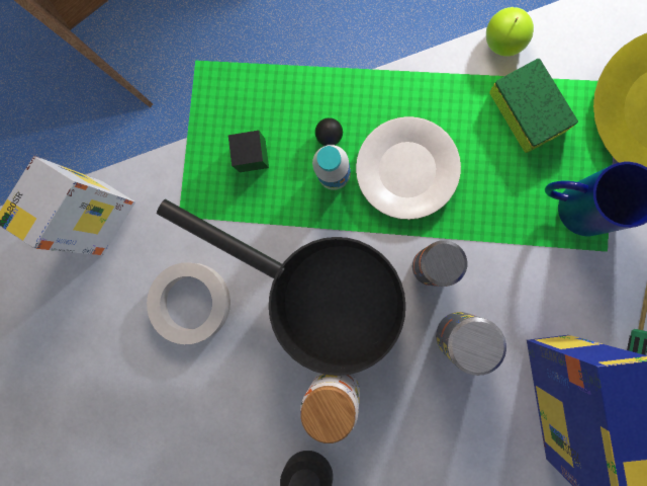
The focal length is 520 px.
What is the Euclidean distance between the can @ x=440, y=264 and the bottle @ x=332, y=167 in millimetres? Tell me briefly.
=> Around 180 millimetres, point to point.
Straight-line distance, the surface at x=337, y=397 to the ball @ x=329, y=132 in millimetres? Tell me briefly.
=> 350 millimetres
Give an estimate of the distance between the surface at x=204, y=326 and the surface at x=336, y=168. Answer in millimetres. Tell me briefly.
=> roughly 286 millimetres
Given the can @ x=440, y=264 and the surface at x=352, y=262, return the one closer to the camera. Tell me briefly.
=> The can @ x=440, y=264 is in front.
As seen in the photo, which lies farther from the camera: the surface at x=337, y=397 or the ball @ x=329, y=132? Tell me briefly.
=> The ball @ x=329, y=132 lies farther out.
How far into the scene is the bottle @ x=332, y=167, counting from the camera in millimetres? Tell me briefly.
=> About 649 millimetres from the camera.
How far off is the surface at x=159, y=321 from whoever took this picture in millimetres? Tell me briefly.
=> Roughly 730 millimetres.
Quick one: depth of the surface at x=561, y=389 in millimetres? Tell me briefly.
=> It's about 592 millimetres away.
